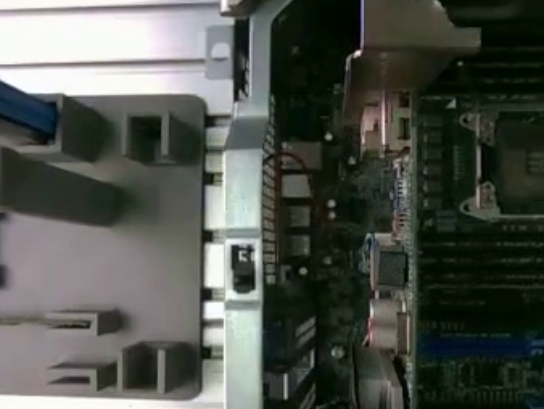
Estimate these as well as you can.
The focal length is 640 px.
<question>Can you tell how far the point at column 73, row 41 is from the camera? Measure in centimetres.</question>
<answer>About 47.7 cm.</answer>
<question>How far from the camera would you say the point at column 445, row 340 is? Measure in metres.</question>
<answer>About 0.385 m.</answer>
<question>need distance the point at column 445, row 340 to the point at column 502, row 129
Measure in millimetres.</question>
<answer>About 138 mm.</answer>
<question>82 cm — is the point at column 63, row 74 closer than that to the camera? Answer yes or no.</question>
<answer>Yes.</answer>
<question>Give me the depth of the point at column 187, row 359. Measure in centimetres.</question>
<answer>About 42.6 cm.</answer>
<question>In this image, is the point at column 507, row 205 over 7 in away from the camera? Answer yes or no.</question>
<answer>Yes.</answer>
